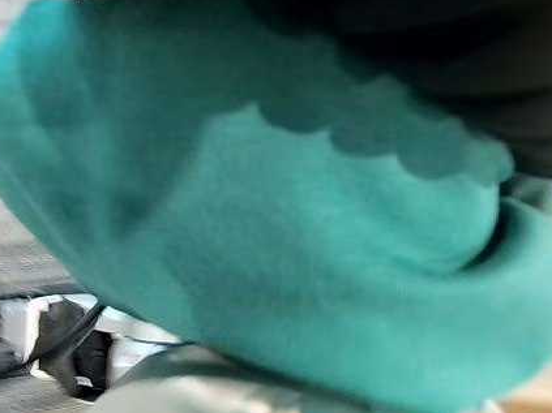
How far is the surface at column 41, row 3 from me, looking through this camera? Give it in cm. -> It's 7 cm away.
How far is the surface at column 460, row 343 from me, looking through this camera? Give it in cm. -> It's 8 cm away.
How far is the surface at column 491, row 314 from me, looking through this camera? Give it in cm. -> It's 8 cm away.
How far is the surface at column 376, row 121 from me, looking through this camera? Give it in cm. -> It's 8 cm away.
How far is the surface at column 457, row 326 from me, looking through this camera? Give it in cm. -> It's 8 cm away.
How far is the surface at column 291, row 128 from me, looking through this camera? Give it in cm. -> It's 8 cm away.
